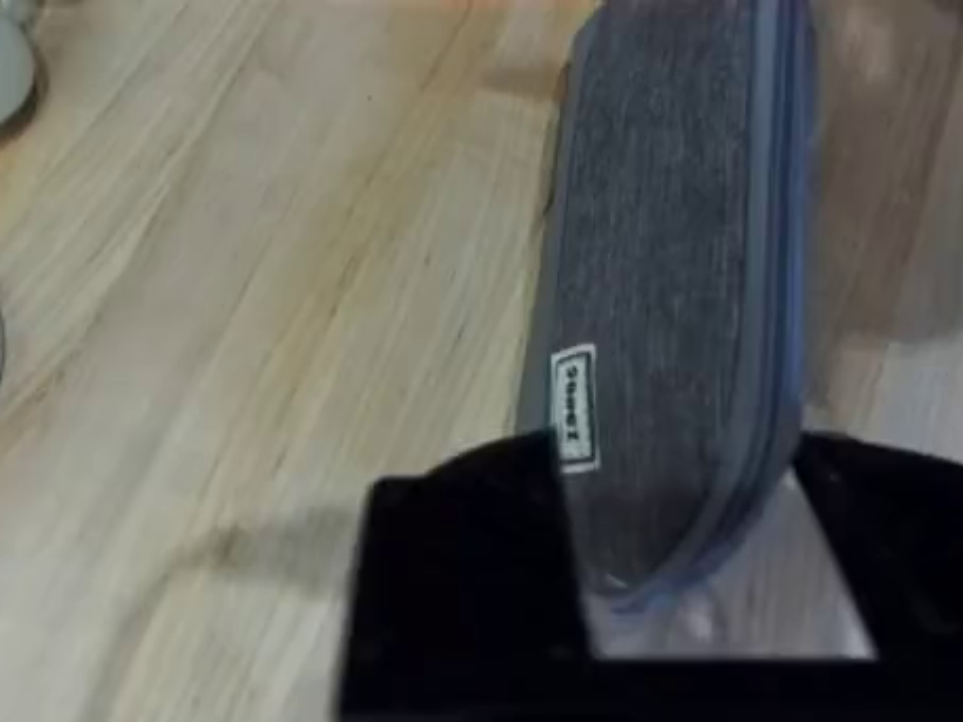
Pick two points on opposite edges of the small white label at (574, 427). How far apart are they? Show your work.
Actual size ≈ 3.7 cm
Edges: (571, 349), (577, 472)
Apparent size = sqrt((577 - 571)^2 + (472 - 349)^2) = 123 px
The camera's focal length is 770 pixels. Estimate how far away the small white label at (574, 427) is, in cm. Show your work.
Depth = focal length * actual size / apparent size = 770 * 3.7 / 123 = 23.2 cm
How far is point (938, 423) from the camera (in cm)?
27.7
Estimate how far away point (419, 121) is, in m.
0.306
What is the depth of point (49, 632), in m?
0.250
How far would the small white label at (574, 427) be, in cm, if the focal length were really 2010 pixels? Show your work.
Depth = focal length * actual size / apparent size = 2010 * 3.7 / 123 = 60.5 cm
